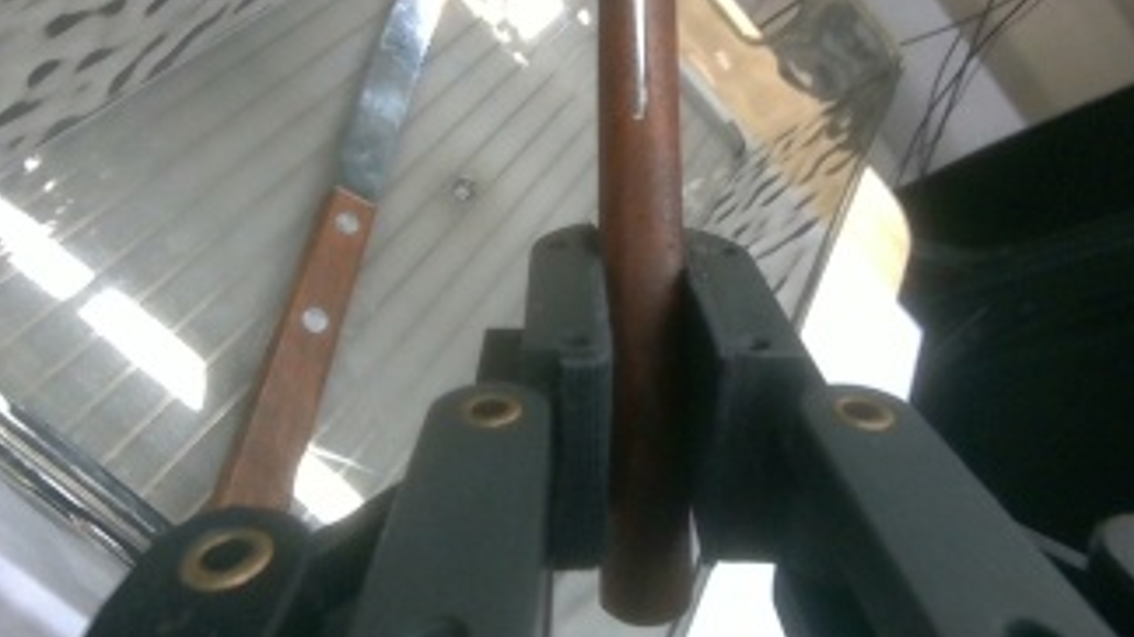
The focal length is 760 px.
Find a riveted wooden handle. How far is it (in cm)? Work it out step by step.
Position in the image: (253, 484)
Endpoints: (272, 346), (328, 367)
Apparent span = sqrt((328 - 272)^2 + (367 - 346)^2) = 60 px
Real span: about 1.3 cm
Depth = focal length * real span / apparent span = 760 * 1.3 / 60 = 16.5 cm
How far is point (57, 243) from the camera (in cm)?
16.6
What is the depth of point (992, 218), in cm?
117.5
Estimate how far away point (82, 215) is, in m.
0.17
